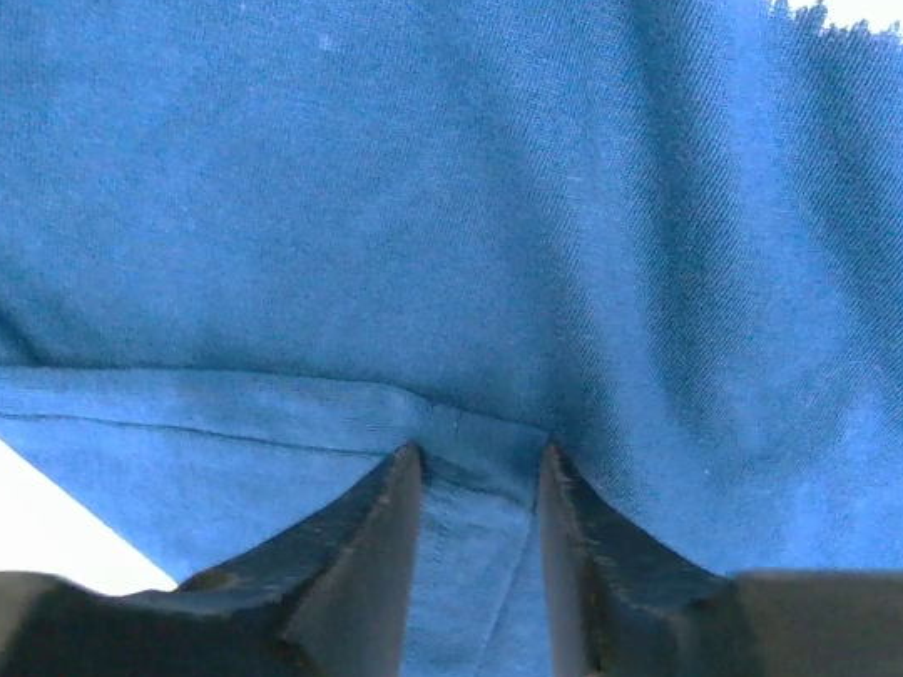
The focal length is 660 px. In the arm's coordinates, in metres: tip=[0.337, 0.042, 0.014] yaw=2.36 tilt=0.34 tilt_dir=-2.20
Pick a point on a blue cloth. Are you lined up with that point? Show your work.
Blue cloth: at (288, 228)
Spot straight below the gripper: (476, 457)
Gap right in the image: about -0.035 m
Gap up in the image: about 0.052 m
Image right, in the arm's axes = (cos(yaw), sin(yaw)) = (cos(2.36), sin(2.36)) = (-0.710, 0.704)
Image up, in the arm's axes = (-sin(yaw), cos(yaw)) = (-0.704, -0.710)
Move = gap right * image right + gap up * image up = -0.035 * (-0.710, 0.704) + 0.052 * (-0.704, -0.710) = (-0.012, -0.062) m
New position = tip + move = (0.337, 0.042) + (-0.012, -0.062) = (0.325, -0.020) m
Length of the move = sqrt((-0.012)^2 + (-0.062)^2) = 0.063 m
Lined up (within 0.02 m)? 0.063 >= 0.02, so no
